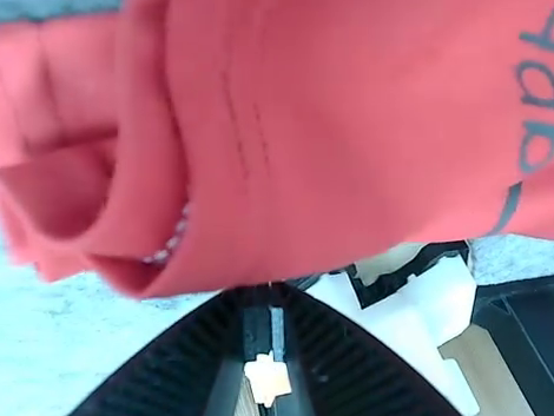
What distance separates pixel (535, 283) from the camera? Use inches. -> 11.2 in or so.
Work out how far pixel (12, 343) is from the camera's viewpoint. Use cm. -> Roughly 17.7 cm.
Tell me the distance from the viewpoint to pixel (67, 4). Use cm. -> Pixel (67, 4) sits about 9.1 cm away.
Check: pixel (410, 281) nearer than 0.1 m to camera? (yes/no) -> no
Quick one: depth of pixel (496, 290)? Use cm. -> It's about 27.9 cm away.
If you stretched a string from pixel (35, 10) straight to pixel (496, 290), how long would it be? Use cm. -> Looks like 25.7 cm.
